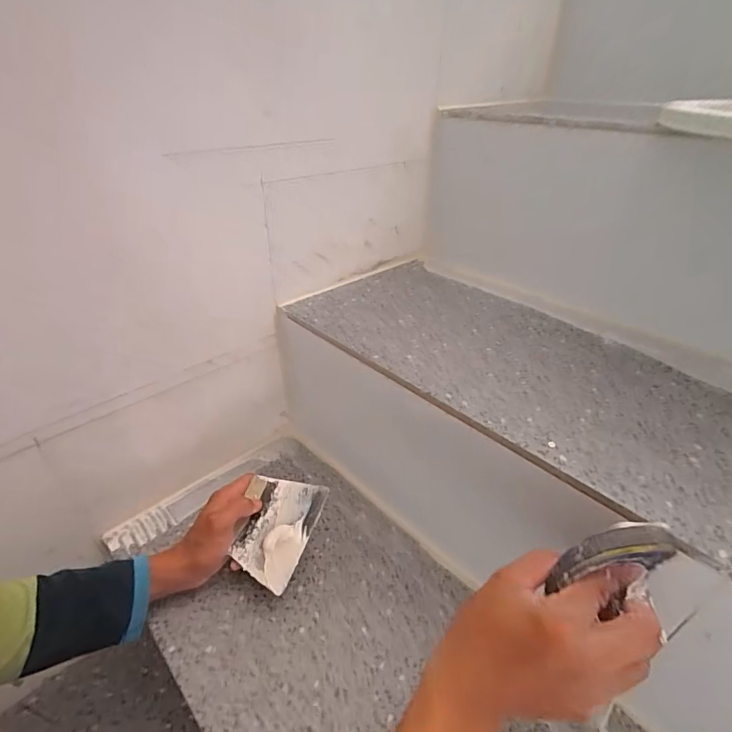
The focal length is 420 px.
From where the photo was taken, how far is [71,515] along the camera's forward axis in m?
0.459

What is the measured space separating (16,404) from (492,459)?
47.5 centimetres

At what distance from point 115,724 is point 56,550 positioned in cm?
23.7

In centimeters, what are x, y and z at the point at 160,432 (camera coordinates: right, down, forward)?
(-24.4, 7.8, 49.7)

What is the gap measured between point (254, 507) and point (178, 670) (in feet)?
0.508

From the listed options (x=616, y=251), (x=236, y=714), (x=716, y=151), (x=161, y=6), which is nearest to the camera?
(x=161, y=6)

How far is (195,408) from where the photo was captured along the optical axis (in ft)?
1.703

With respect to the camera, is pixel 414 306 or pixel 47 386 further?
pixel 414 306

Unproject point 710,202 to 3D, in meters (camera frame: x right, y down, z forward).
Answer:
(0.458, -0.218, 0.557)

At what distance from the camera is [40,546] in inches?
17.15

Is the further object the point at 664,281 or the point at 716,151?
the point at 664,281

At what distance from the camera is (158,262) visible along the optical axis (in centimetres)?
43.1

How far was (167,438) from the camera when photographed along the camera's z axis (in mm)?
508

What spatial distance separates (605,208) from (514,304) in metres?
0.204

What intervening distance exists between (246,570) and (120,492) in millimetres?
178

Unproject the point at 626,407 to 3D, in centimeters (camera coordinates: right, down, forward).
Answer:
(23.0, 3.7, 37.1)

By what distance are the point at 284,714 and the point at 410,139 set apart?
633mm

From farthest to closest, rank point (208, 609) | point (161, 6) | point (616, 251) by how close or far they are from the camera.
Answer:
point (616, 251)
point (208, 609)
point (161, 6)

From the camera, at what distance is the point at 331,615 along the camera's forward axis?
1.398 feet

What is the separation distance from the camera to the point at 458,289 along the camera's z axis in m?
0.561

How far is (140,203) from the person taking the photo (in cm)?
39.4

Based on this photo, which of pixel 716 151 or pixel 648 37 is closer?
pixel 716 151

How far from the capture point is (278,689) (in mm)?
379
